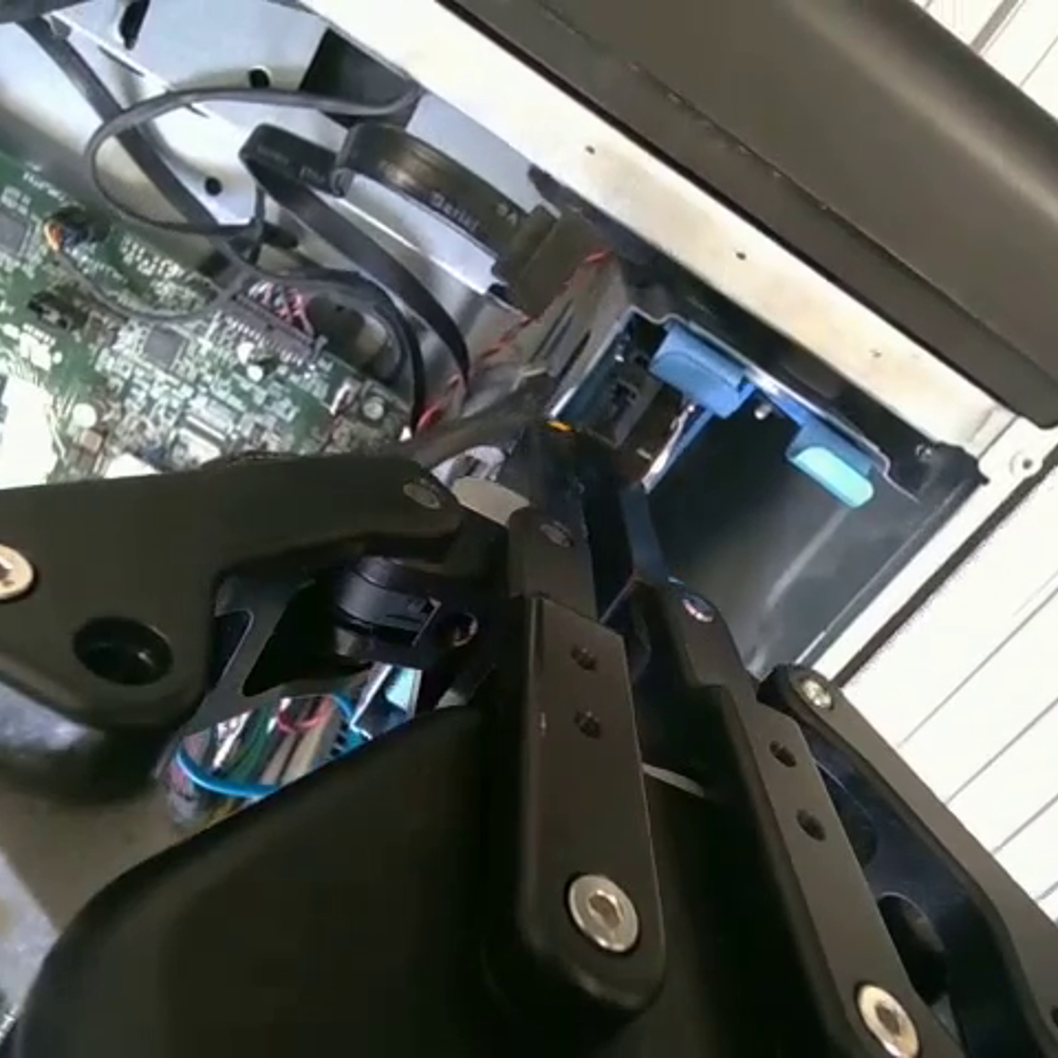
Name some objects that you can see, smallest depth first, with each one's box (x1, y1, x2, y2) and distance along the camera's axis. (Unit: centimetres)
1. black ribbon cable: [331, 123, 525, 256]; 11.4 cm
2. blue plastic latch: [650, 324, 752, 419]; 15.2 cm
3. blue plastic latch: [787, 419, 875, 509]; 15.6 cm
4. black ribbon cable: [240, 123, 469, 384]; 16.1 cm

